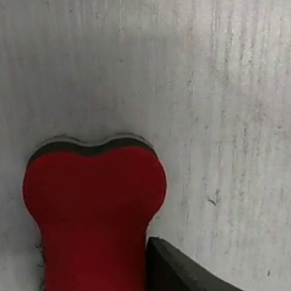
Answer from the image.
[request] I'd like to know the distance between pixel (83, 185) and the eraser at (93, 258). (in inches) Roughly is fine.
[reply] 1 inch.
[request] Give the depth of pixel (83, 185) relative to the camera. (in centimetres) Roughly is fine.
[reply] 13 centimetres.
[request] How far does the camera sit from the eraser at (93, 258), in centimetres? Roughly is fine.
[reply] 14 centimetres.
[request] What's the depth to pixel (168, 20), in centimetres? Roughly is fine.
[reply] 14 centimetres.
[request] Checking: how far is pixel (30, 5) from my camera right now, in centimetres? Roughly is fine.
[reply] 13 centimetres.
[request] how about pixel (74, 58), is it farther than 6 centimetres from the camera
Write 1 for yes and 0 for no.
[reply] 1
